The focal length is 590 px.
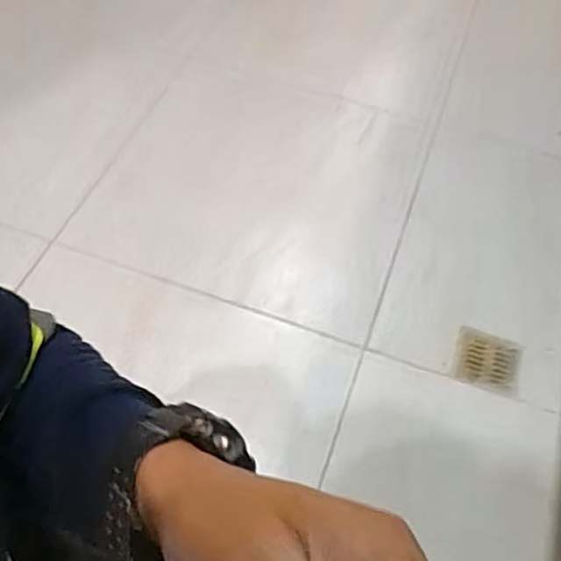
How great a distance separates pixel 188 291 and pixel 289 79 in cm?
63.4

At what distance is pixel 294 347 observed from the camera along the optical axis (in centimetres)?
104.8

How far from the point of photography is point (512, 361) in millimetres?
1020

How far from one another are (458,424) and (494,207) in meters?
0.465

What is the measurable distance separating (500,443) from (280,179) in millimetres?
688

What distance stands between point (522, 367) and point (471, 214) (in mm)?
337

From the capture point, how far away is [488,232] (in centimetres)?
117.7

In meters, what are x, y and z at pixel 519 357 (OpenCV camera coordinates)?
(0.411, 0.132, 1.023)

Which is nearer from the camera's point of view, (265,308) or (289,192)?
(265,308)

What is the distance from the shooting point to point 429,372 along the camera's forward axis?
39.48 inches

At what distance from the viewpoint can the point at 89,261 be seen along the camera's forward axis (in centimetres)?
107.1

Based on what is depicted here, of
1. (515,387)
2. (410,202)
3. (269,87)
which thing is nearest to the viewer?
(515,387)

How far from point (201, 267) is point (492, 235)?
0.572 m

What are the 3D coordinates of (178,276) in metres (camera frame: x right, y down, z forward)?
(-0.186, -0.007, 1.081)

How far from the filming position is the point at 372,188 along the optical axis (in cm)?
125.7

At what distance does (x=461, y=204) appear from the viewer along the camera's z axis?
1.194 metres

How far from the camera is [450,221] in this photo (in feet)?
3.906

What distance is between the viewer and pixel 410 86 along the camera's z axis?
53.21 inches

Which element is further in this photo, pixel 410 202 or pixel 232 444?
pixel 410 202

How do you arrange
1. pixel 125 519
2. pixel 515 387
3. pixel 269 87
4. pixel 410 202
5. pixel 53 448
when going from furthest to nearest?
pixel 269 87, pixel 410 202, pixel 515 387, pixel 53 448, pixel 125 519

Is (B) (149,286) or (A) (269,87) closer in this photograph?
(B) (149,286)

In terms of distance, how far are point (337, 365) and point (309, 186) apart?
434mm

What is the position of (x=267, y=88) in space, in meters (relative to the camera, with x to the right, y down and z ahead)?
(-0.030, -0.453, 1.408)
